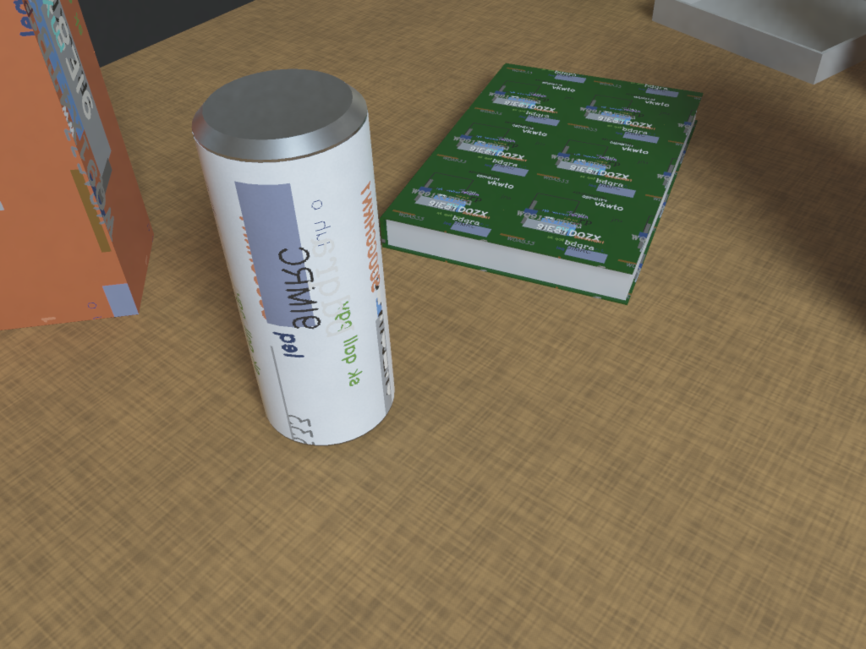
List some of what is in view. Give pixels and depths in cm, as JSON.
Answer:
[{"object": "can", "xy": [302, 248], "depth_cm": 24.9}]

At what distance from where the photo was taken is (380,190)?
450 millimetres

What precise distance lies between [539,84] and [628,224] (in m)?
0.151

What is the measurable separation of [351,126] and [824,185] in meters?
0.311

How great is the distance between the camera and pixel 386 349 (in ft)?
1.004

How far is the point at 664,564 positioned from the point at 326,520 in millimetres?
118

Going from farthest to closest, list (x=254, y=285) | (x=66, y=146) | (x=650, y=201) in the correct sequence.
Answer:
(x=650, y=201)
(x=66, y=146)
(x=254, y=285)

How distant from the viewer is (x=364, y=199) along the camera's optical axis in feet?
0.835

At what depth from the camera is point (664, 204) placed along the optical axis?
43.0 centimetres

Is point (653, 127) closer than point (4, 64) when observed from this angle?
No

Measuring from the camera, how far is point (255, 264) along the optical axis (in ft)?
0.838

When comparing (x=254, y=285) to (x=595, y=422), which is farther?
(x=595, y=422)

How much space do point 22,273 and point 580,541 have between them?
260 mm

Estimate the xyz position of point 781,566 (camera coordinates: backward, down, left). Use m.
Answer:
(-0.273, 0.081, -0.117)

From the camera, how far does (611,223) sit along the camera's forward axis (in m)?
0.388

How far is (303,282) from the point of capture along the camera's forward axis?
0.258 m

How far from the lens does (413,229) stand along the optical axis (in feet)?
1.306

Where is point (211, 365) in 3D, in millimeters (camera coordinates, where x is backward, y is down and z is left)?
(-353, 18, 96)
